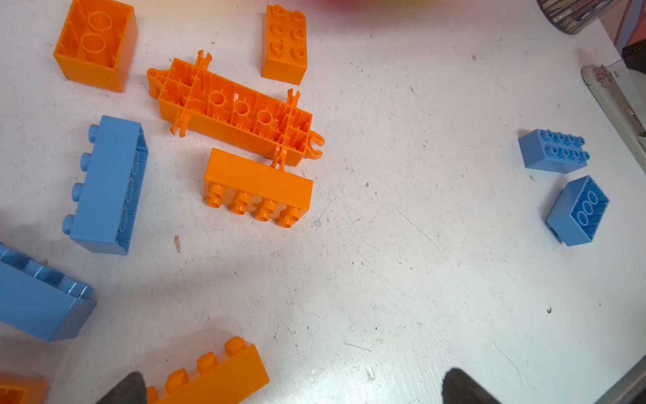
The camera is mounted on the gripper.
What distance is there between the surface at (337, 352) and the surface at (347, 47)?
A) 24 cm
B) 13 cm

A) 24 cm

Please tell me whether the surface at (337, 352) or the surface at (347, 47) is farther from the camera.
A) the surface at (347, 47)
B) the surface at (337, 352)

A) the surface at (347, 47)

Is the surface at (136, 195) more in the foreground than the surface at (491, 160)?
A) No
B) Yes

B) Yes

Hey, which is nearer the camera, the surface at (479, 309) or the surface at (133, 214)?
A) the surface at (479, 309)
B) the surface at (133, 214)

B) the surface at (133, 214)

